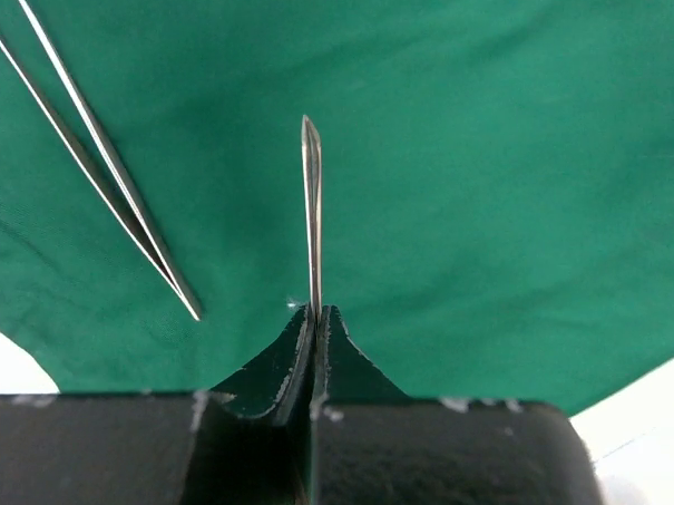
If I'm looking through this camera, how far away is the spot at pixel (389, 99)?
6.7 in.
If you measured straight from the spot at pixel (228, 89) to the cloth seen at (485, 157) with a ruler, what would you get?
4.4 in.
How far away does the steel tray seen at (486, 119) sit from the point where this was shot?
I can't answer that: there isn't a steel tray in the photo.
